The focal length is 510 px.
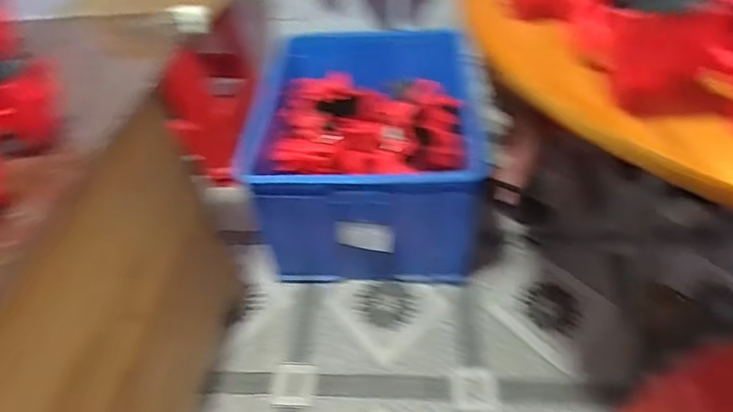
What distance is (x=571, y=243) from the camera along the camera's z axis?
3.931 feet

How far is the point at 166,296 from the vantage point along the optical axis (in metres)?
0.873

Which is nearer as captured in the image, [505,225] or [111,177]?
[111,177]

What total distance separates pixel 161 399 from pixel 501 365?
0.650 meters

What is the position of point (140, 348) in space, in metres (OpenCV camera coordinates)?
(-0.352, 0.222, 0.791)

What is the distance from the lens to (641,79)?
0.414 m

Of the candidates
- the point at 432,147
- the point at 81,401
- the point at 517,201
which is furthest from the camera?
the point at 517,201

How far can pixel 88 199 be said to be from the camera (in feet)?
2.149

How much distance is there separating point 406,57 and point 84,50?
2.653 feet

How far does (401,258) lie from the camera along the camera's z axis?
1103 mm

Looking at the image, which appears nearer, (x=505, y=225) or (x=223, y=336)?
(x=223, y=336)

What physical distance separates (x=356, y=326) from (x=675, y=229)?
73.5 cm

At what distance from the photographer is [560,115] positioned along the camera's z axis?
493mm

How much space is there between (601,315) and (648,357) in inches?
5.91

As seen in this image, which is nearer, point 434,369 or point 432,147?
point 434,369

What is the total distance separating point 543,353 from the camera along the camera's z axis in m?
1.057

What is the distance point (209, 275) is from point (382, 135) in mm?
558

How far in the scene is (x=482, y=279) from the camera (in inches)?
46.65

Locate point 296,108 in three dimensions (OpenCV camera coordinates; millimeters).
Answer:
(-184, -255, 1323)

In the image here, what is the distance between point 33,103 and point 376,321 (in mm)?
785

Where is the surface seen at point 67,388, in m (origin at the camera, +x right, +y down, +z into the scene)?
(-0.372, 0.227, 0.632)

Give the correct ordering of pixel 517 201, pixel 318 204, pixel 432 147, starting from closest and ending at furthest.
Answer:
pixel 318 204 < pixel 432 147 < pixel 517 201

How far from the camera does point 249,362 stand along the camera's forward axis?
105.3cm
